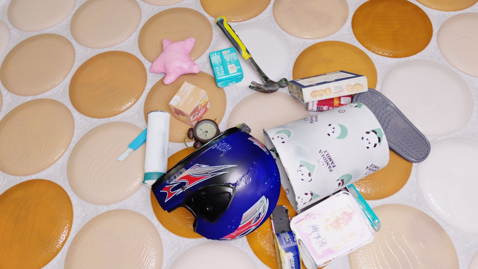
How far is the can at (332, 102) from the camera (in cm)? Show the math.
Opposite edges: (307, 108), (351, 100)
Real size across the line of sight ≈ 13.9 cm
Size in the image = √((351 − 307)² + (108 − 100)²) = 45 px
Focal length ≈ 340 px
Depth = focal length × real size ÷ size in the image = 340 × 13.9 ÷ 45 = 105.0 cm
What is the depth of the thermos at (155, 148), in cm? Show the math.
Opposite edges: (154, 111), (150, 186)
Real size across the line of sight ≈ 22.2 cm
Size in the image = √((154 − 150)² + (186 − 111)²) = 75 px
Depth = focal length × real size ÷ size in the image = 340 × 22.2 ÷ 75 = 100.6 cm
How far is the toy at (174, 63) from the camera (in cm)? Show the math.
Opposite edges: (149, 68), (200, 68)
Real size across the line of sight ≈ 16.7 cm
Size in the image = 200 − 149 = 51 px
Depth = focal length × real size ÷ size in the image = 340 × 16.7 ÷ 51 = 111.3 cm
